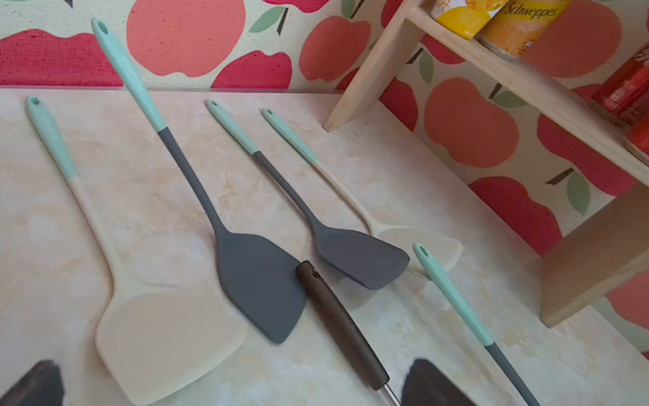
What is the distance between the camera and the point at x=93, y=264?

about 300 millimeters

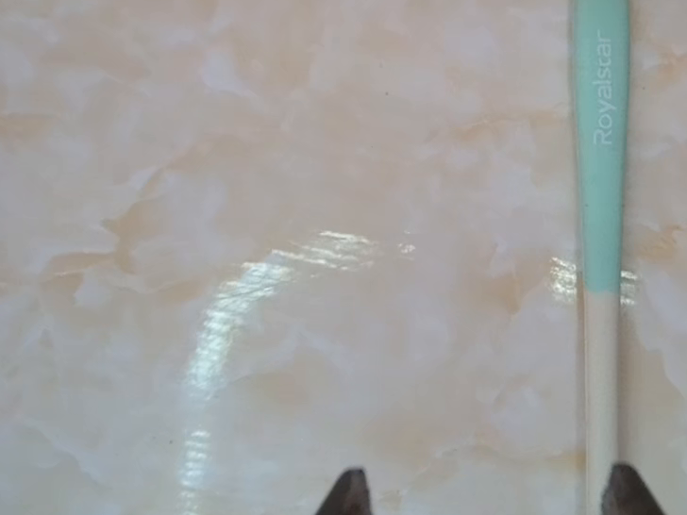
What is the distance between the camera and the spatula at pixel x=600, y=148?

about 197 millimeters

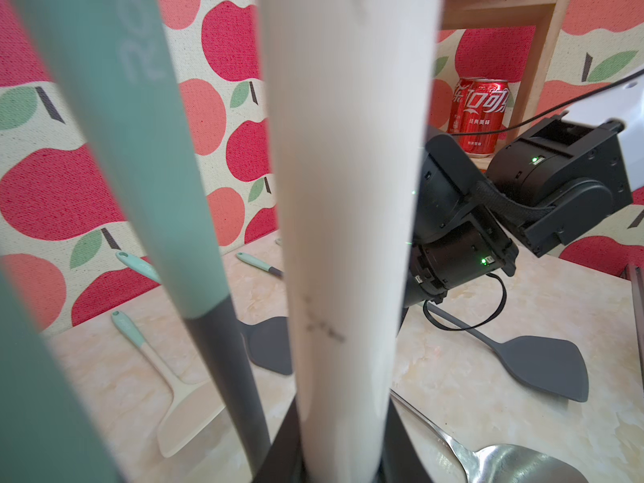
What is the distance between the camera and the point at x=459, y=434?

about 301 millimeters

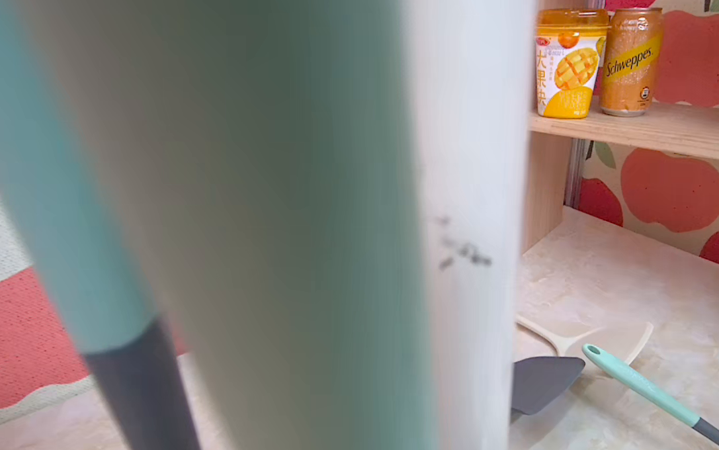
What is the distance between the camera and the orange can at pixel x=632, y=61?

about 485 millimeters

